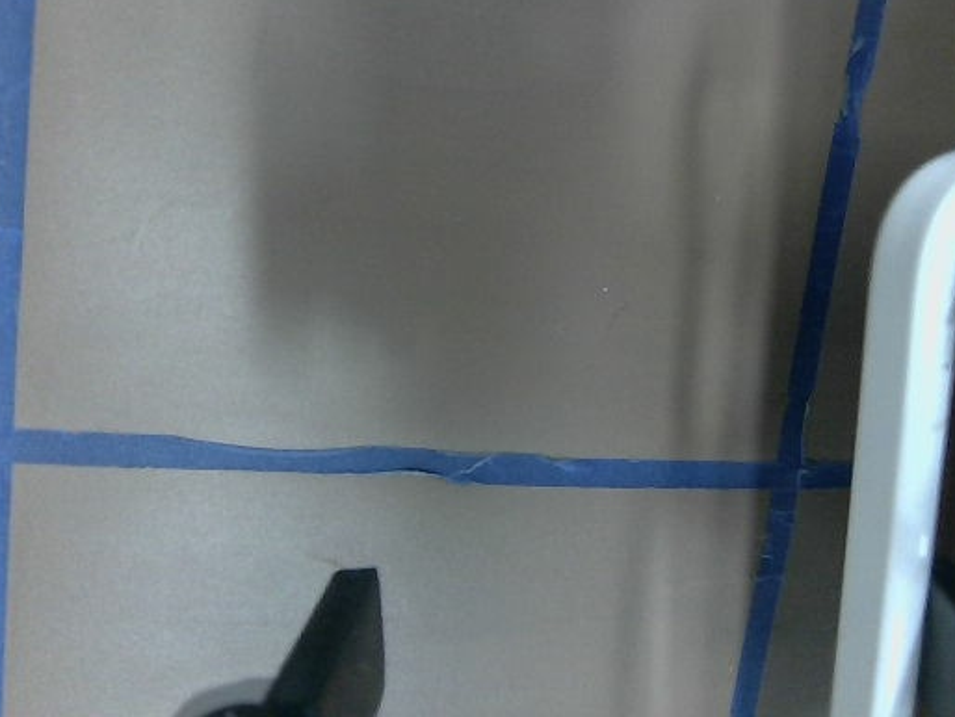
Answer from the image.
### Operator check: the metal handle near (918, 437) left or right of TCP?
Hmm, right.

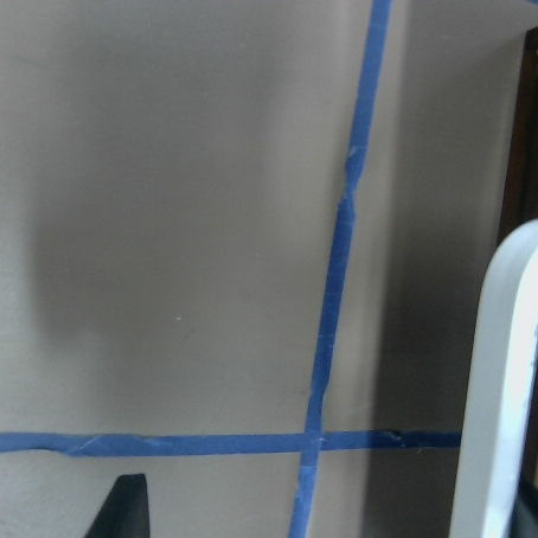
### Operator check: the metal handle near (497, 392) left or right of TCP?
Hmm, right.

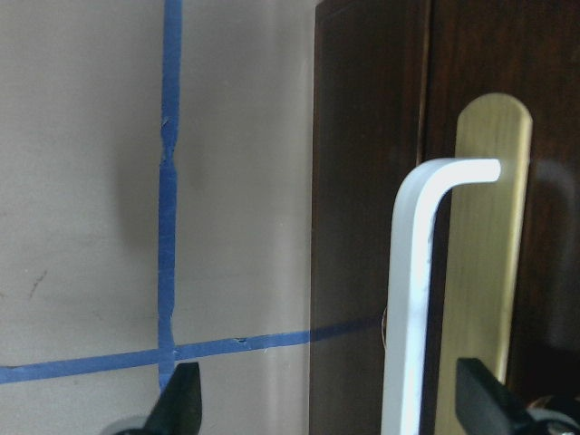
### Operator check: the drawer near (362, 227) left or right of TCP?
Hmm, right.

